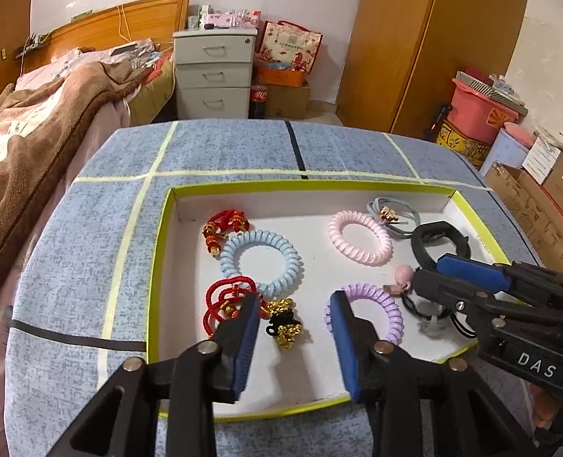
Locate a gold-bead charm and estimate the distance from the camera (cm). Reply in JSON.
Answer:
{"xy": [284, 324], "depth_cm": 13.5}

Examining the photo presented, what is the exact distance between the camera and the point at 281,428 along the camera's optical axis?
0.342ft

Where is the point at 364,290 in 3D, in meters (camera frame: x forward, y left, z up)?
(0.160, -0.055, -0.042)

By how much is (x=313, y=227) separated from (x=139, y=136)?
9.93 inches

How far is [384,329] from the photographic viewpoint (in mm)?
147

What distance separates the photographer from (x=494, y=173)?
21.58 inches

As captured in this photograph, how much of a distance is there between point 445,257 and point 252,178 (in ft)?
0.595

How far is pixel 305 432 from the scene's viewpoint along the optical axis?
0.103 m

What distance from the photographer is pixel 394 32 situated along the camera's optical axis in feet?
2.650

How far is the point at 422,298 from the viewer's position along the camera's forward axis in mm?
165

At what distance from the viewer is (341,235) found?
0.625 ft

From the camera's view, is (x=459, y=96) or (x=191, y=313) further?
(x=459, y=96)

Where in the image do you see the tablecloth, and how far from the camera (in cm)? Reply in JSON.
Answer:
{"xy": [91, 238], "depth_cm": 16.7}

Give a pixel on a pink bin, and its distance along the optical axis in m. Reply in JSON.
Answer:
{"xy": [484, 114], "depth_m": 0.691}

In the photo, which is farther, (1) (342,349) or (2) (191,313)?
(2) (191,313)

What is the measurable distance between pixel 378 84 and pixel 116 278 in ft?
4.215

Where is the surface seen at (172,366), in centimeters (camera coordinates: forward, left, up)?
(7.2, 3.8, -4.7)

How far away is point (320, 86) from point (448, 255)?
1.724m

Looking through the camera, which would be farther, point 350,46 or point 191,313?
point 350,46

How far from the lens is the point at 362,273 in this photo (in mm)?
178
